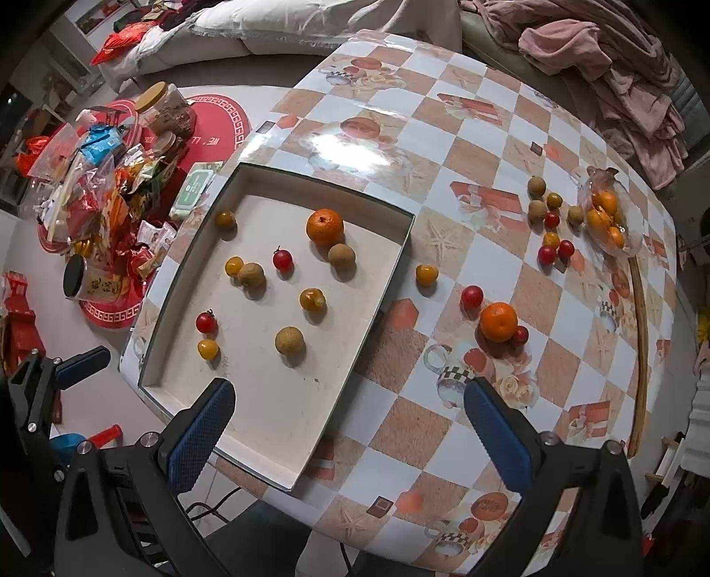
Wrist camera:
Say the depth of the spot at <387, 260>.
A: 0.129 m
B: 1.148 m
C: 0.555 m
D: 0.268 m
D

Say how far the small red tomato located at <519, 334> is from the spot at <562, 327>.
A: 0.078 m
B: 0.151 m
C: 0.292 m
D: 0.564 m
A

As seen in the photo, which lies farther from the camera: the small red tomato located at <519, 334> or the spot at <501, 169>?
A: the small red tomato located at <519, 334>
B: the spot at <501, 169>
B

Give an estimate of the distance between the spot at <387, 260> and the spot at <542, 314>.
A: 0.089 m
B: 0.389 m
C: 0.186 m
C

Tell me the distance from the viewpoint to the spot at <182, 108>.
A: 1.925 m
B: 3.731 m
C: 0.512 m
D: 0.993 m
C

